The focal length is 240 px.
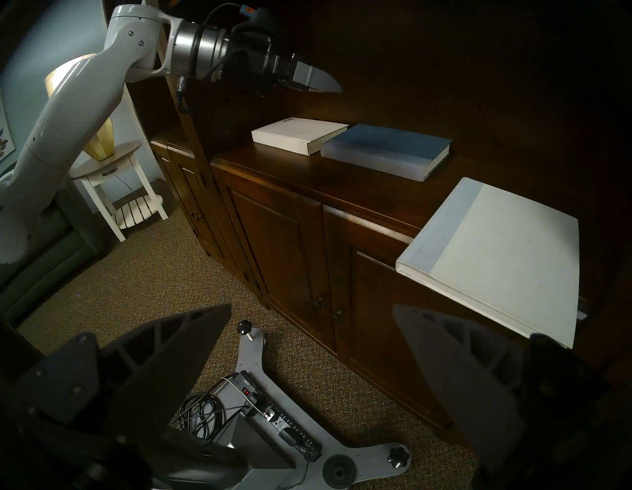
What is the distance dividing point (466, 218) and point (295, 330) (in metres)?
0.921

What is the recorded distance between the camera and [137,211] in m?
1.912

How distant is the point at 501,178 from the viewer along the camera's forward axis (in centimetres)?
40.6

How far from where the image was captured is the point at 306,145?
0.551 meters

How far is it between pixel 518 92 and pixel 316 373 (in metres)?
1.035

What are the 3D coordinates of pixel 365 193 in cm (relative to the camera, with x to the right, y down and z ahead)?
(9.3, -8.6, 41.6)

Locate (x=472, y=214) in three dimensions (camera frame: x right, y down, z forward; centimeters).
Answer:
(22.3, -4.0, 31.3)

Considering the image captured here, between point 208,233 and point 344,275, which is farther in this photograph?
point 208,233

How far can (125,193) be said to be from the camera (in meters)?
2.252

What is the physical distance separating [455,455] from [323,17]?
132.2 centimetres

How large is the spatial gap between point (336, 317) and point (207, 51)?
1.986 feet

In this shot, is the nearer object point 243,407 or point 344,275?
point 344,275

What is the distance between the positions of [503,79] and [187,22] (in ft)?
1.685

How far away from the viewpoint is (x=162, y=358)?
2.34 inches

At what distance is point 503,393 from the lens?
0.165ft

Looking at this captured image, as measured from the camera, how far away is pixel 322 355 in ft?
3.183

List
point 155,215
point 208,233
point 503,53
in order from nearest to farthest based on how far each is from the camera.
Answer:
point 503,53, point 208,233, point 155,215

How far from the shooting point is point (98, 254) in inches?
66.19

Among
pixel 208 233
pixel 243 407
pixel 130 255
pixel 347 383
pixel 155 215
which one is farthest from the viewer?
pixel 155 215

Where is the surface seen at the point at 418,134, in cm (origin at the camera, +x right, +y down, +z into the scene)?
(24.3, -24.8, 52.1)

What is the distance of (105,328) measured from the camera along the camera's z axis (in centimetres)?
116.4

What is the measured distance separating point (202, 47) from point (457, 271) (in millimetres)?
405

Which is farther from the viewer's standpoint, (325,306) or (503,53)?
(325,306)
